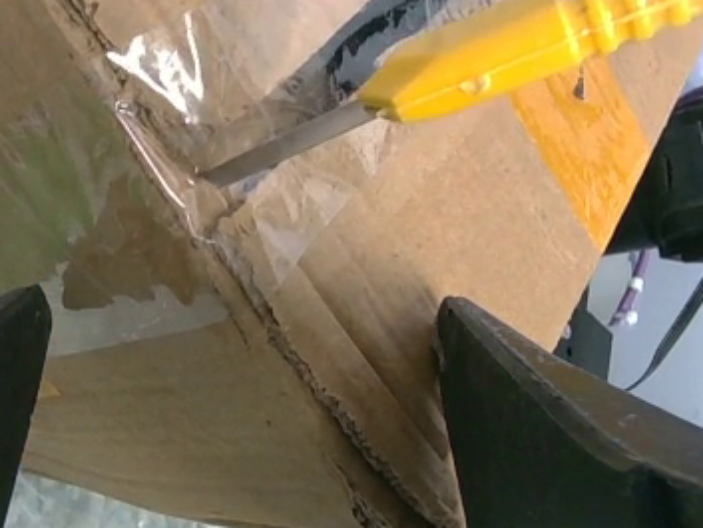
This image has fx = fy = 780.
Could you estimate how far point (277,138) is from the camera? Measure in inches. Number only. 4.4
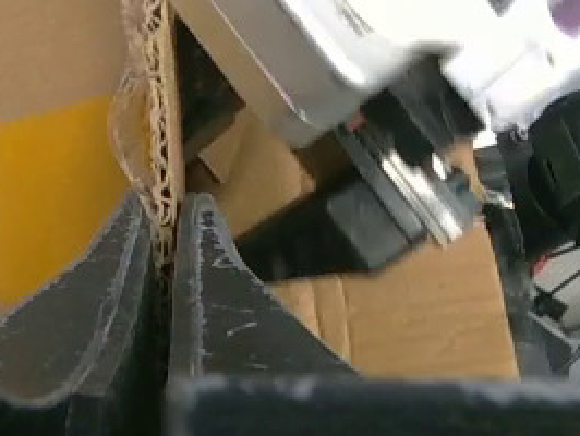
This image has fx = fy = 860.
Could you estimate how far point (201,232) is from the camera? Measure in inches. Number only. 4.7
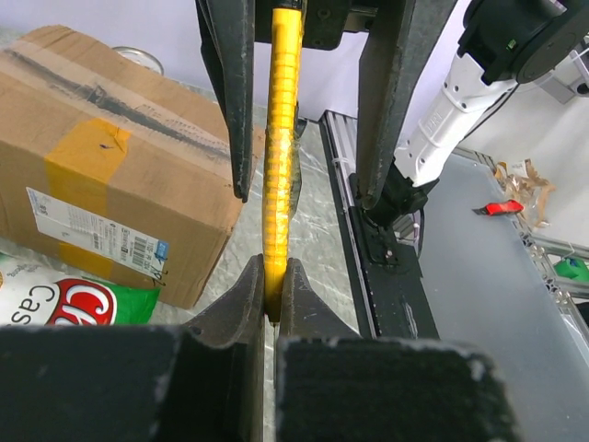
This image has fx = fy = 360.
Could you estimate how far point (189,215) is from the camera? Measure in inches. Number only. 11.7
